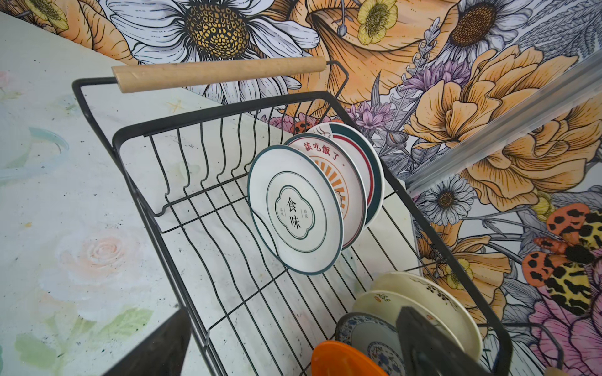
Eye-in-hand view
When the teal-rimmed plate seen at (295,210) and the blue patterned plate seen at (362,331) are compared, the object farther from the robot's fingertips is the blue patterned plate.
In image terms, the vertical direction the orange plate seen at (337,359) must move to reach the teal-rimmed plate seen at (295,210) is up.
With respect to the fingertips, the orange plate seen at (337,359) shows up on the right side of the frame.
